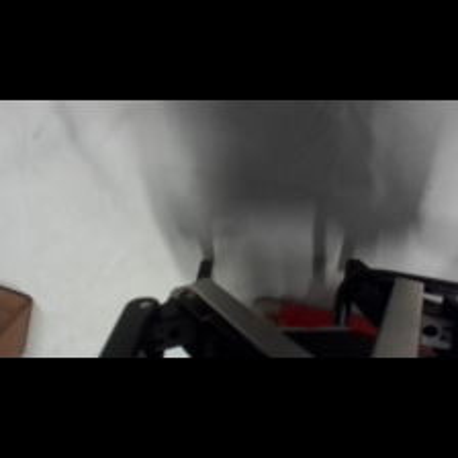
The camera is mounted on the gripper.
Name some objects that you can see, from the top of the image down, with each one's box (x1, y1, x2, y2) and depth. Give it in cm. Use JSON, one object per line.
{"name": "brown cardboard box", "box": [0, 288, 33, 358], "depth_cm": 18.1}
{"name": "red object", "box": [280, 305, 378, 337], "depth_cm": 18.0}

